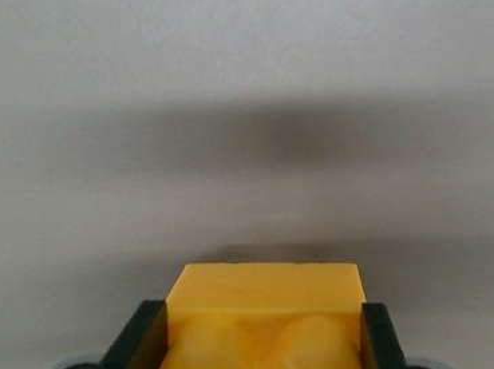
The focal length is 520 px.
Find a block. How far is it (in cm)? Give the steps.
Pixel: (264, 302)
Opposite edges: (169, 348), (358, 348)
Size in pixels = 358 - 169 = 189 px
Real size ≈ 5.1 cm
Distance = focal length · real size / size in pixels = 520 · 5.1 / 189 = 14.0 cm
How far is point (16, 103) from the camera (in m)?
0.21
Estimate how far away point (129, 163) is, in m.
0.21
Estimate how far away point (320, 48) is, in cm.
20.3
